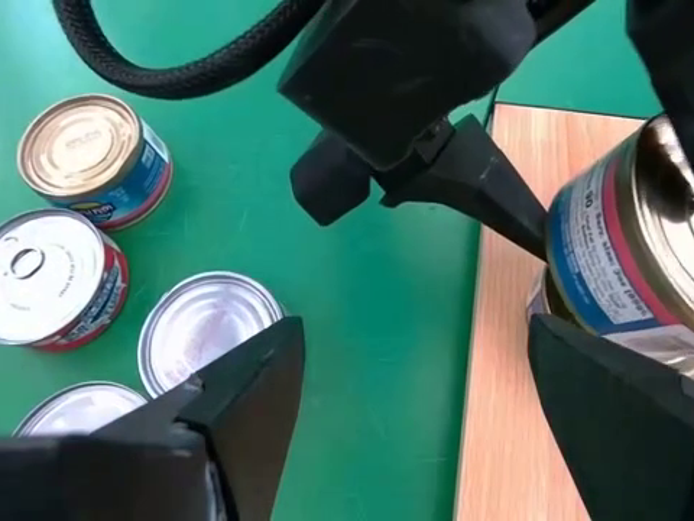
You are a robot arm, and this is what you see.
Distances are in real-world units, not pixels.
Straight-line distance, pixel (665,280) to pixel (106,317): 29.8 cm.
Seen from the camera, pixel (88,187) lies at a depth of 29.8 cm.
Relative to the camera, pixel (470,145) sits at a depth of 19.2 cm.
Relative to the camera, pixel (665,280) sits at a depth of 14.1 cm.
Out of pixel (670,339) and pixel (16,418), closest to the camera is pixel (670,339).
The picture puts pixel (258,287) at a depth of 27.6 cm.
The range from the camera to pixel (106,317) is 30.1 cm.
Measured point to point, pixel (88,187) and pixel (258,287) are 12.7 cm apart.
